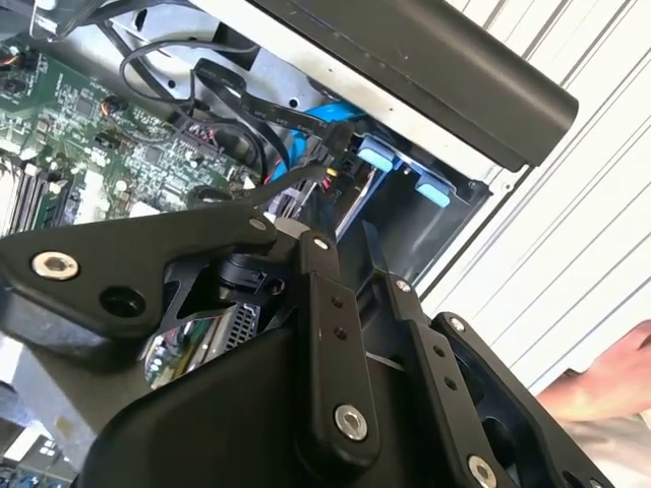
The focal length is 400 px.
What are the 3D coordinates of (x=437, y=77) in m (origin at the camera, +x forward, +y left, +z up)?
(0.154, -0.044, 0.063)

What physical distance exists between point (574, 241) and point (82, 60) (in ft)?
1.432

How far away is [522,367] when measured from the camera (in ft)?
1.411

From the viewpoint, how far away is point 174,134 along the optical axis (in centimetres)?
31.0

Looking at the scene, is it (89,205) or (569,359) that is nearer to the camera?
(89,205)

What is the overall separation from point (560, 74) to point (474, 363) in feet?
0.944

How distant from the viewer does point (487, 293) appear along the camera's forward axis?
15.34 inches

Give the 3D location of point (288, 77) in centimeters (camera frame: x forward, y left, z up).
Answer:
(22.2, 2.0, 9.1)

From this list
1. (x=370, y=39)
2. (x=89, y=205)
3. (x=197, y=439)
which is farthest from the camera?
(x=89, y=205)

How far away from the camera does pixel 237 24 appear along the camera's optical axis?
5.87 inches

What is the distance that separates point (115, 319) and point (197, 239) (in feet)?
0.103

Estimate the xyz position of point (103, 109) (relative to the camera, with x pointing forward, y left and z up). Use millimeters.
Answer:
(292, 161, 97)

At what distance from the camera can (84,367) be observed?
6.5cm

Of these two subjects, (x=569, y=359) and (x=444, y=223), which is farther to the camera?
(x=569, y=359)

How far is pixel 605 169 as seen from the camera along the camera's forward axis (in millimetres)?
332

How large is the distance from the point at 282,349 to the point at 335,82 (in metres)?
0.113

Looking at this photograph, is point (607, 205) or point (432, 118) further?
point (607, 205)

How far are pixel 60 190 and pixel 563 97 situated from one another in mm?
351

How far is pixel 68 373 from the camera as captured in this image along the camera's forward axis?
0.209ft

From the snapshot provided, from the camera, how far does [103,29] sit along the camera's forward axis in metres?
0.282

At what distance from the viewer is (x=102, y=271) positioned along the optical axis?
0.233 ft

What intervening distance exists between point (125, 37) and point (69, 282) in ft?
0.958

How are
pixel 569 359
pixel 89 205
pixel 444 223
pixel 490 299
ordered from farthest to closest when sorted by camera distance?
pixel 569 359
pixel 490 299
pixel 89 205
pixel 444 223
